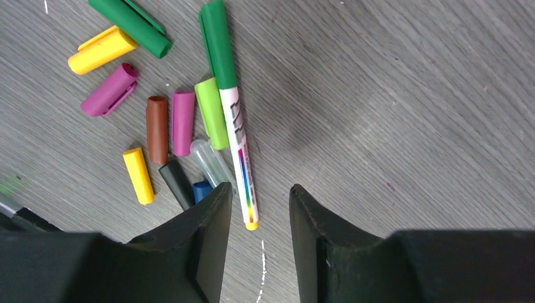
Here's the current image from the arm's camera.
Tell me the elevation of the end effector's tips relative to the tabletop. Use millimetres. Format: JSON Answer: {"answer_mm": 28}
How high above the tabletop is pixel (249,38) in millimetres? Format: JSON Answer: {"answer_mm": 0}
